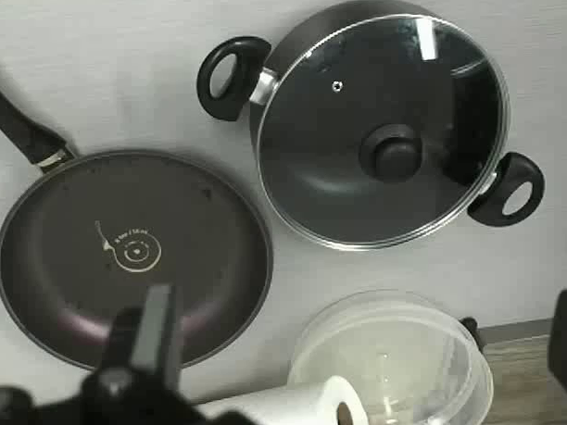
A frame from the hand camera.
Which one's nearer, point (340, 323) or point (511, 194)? point (511, 194)
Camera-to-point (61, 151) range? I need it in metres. 0.680
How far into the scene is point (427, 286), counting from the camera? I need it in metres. 0.898
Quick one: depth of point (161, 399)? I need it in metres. 0.110
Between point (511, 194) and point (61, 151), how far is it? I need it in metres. 0.480
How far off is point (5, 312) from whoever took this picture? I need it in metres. 0.814
